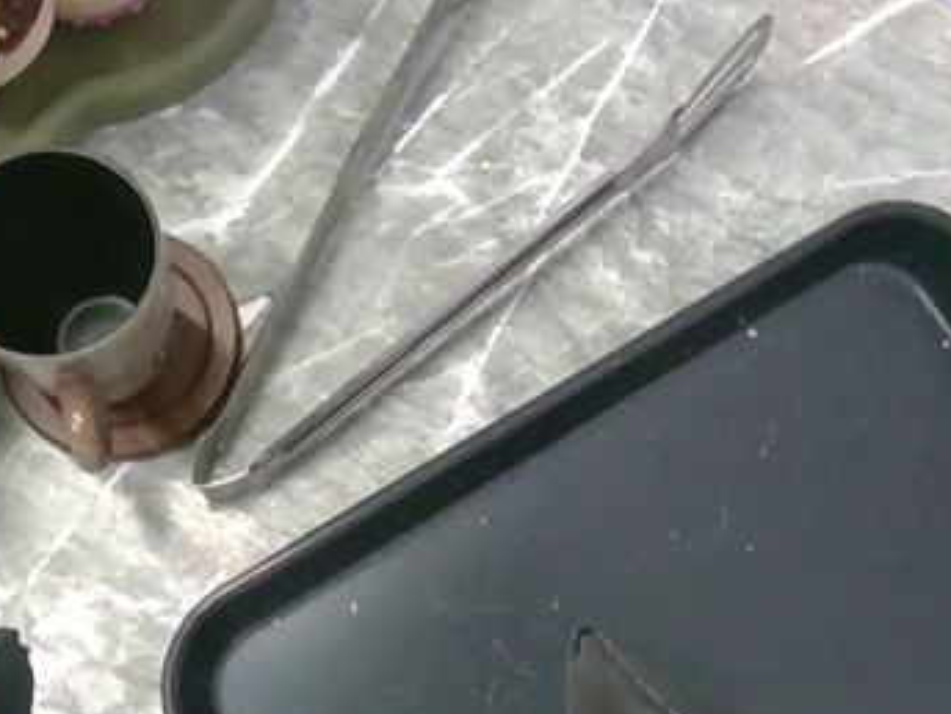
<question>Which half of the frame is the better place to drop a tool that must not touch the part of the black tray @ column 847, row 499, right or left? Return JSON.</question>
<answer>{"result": "left"}</answer>
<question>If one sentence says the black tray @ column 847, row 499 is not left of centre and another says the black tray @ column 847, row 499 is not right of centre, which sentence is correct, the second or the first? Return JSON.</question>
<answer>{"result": "the first"}</answer>
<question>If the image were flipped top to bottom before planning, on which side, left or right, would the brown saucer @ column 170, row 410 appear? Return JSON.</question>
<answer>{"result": "left"}</answer>
